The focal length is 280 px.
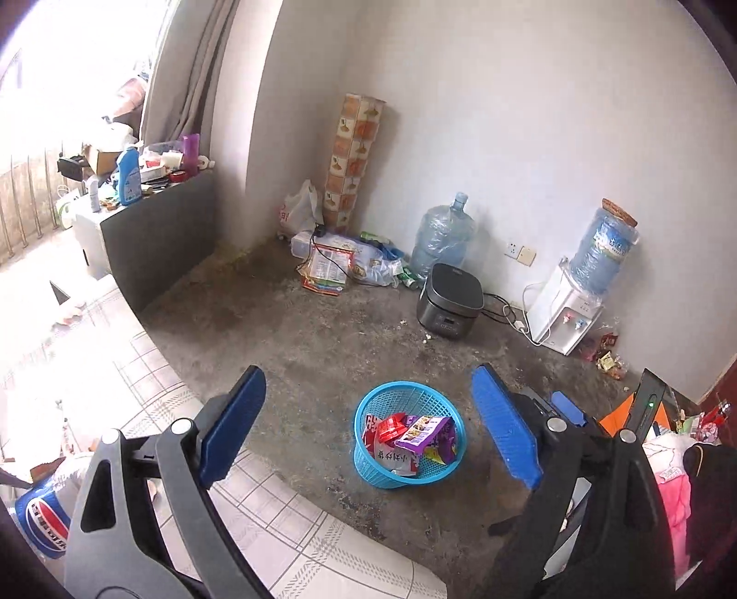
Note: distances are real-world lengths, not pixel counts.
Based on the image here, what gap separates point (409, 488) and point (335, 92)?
1738 mm

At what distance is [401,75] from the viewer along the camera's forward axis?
3.696 feet

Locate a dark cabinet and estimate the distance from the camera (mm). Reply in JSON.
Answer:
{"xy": [156, 243], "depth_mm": 804}

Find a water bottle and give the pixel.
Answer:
[439,240]

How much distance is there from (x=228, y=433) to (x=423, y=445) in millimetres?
491

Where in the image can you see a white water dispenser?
[566, 314]

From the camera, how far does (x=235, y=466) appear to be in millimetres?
197

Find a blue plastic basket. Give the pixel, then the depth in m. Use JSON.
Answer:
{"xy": [382, 401], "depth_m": 0.647}

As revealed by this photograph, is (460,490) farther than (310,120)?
No

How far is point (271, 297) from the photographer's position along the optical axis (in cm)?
107.7

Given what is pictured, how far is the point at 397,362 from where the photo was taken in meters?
0.979

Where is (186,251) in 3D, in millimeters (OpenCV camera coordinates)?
(-769, -175, 997)

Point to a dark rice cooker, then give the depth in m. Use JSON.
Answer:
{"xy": [449, 300], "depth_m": 1.021}

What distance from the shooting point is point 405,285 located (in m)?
1.368

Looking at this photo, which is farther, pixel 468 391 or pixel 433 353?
pixel 433 353

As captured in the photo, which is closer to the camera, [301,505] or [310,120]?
[301,505]

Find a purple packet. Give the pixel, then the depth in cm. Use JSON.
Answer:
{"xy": [422, 431], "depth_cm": 53.7}

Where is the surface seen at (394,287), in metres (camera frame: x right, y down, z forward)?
(0.113, -0.030, 1.343)

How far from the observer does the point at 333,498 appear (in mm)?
561

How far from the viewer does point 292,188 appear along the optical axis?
1.363m

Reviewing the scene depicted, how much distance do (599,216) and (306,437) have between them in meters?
1.476

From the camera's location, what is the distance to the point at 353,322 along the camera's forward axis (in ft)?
3.573

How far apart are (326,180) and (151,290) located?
99.9 cm
